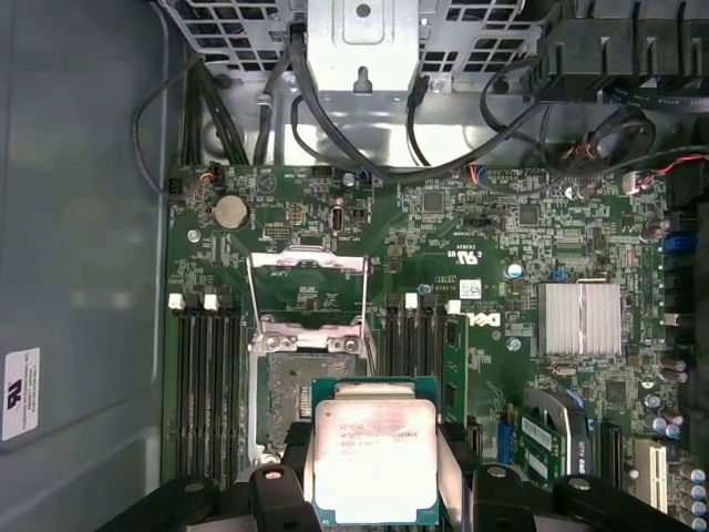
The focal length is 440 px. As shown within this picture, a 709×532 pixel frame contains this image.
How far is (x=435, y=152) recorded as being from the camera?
0.282 m

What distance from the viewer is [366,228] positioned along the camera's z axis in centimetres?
26.8

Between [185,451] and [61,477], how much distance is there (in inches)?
3.42

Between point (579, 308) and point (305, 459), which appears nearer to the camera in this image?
point (305, 459)

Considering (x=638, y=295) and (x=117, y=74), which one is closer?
(x=117, y=74)

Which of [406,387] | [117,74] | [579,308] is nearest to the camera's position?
[406,387]

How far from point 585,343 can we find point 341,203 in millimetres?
162

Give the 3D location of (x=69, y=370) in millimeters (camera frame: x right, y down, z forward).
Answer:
(-118, 42, 182)

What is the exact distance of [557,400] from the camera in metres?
0.204

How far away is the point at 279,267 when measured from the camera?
0.261 meters

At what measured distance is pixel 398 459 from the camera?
149 millimetres

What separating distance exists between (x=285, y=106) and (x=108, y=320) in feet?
0.554

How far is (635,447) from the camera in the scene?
0.843 feet

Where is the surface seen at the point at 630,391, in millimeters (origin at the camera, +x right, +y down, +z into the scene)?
(167, 72, 260)

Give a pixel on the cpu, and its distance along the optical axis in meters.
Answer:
(378, 461), 0.149 meters

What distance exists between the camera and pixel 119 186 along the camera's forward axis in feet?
0.716

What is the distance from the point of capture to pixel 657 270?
263 mm

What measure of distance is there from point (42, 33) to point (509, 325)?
26.0cm
